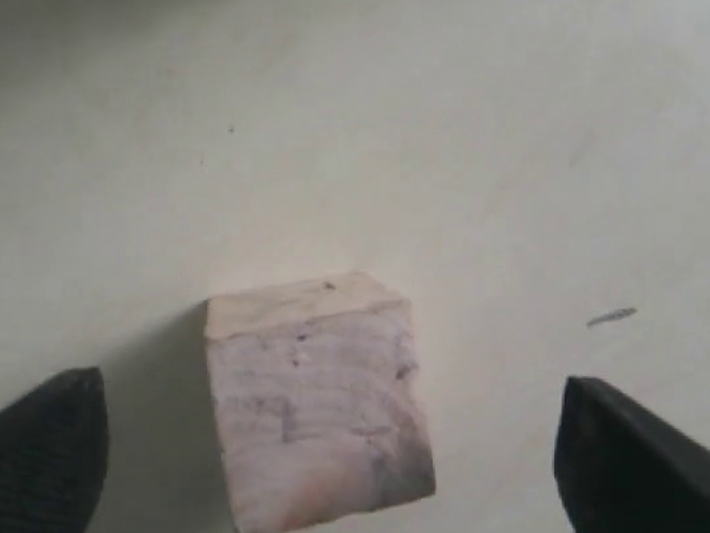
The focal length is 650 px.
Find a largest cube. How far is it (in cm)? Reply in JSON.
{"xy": [314, 366], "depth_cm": 11.6}
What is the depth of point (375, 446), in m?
0.119
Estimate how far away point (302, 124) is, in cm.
15.0
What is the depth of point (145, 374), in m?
0.151
